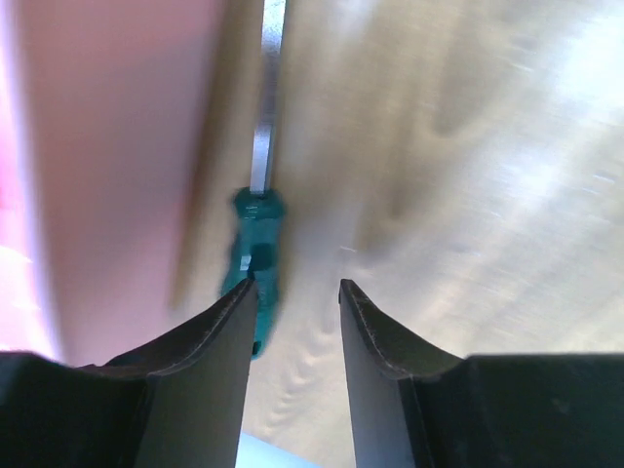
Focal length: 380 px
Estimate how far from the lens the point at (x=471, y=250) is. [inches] 6
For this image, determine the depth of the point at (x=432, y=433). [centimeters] 4
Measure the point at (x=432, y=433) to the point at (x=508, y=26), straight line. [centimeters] 11
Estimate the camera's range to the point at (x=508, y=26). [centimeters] 10
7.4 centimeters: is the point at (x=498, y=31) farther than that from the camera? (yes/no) Yes
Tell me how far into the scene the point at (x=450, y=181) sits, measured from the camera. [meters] 0.13
